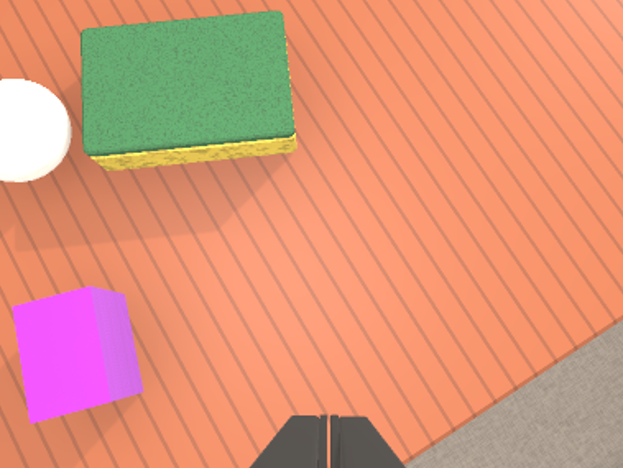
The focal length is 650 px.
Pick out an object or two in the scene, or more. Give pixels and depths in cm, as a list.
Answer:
- sponge (186,91): 26.1 cm
- block (76,352): 23.2 cm
- ball (13,130): 24.8 cm

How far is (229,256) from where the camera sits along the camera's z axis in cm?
28.0

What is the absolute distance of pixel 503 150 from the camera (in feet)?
0.937

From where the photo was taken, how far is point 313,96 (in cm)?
29.1

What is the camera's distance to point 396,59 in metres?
0.293

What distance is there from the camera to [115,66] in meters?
0.264

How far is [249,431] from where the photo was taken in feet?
0.881

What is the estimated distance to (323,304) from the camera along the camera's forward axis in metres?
0.276

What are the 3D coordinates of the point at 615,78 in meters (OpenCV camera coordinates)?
(0.139, -0.072, 0.290)

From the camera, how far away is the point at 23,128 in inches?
9.82
